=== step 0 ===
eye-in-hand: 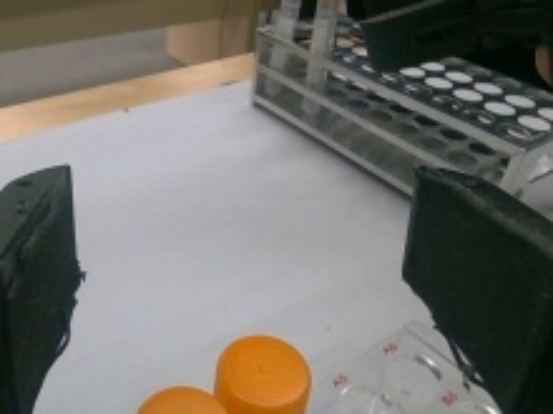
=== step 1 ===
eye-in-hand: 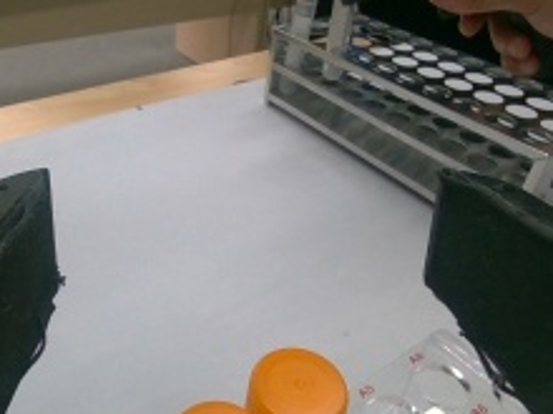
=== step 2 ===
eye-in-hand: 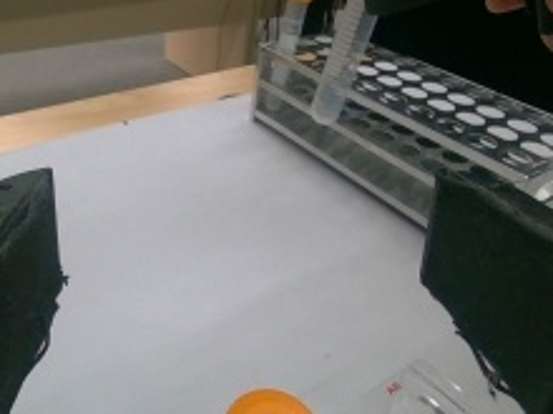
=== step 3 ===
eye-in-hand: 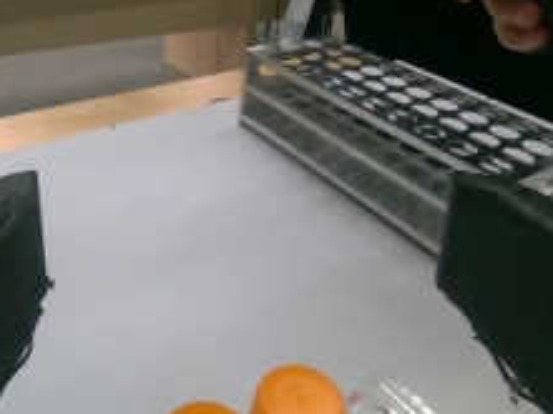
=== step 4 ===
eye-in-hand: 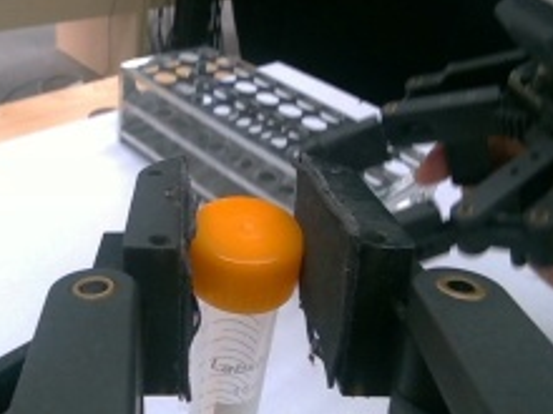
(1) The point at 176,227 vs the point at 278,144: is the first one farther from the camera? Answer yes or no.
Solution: No.
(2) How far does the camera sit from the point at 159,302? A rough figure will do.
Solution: Approx. 8 cm.
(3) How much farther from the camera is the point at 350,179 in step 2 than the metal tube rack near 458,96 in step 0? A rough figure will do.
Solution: 6 cm.
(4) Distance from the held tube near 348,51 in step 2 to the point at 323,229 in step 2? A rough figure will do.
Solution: Approx. 15 cm.
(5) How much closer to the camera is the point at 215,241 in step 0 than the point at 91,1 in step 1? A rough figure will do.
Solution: 118 cm.
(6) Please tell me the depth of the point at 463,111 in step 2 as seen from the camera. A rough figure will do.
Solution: Approx. 40 cm.
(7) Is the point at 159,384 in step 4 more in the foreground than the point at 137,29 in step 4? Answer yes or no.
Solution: Yes.
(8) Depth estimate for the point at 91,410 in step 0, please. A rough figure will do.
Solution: Approx. 24 cm.
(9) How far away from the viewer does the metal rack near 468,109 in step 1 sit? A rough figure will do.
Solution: Approx. 37 cm.
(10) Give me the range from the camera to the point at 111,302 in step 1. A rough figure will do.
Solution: Approx. 29 cm.
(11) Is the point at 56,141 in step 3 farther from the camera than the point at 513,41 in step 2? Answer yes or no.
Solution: No.
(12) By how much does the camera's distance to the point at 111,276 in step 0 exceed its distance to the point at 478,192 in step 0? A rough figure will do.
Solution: Approx. 21 cm.
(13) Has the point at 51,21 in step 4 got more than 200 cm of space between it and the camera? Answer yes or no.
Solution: No.
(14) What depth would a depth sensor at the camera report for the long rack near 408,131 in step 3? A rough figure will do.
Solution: Approx. 37 cm.
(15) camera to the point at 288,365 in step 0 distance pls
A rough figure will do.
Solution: Approx. 12 cm.
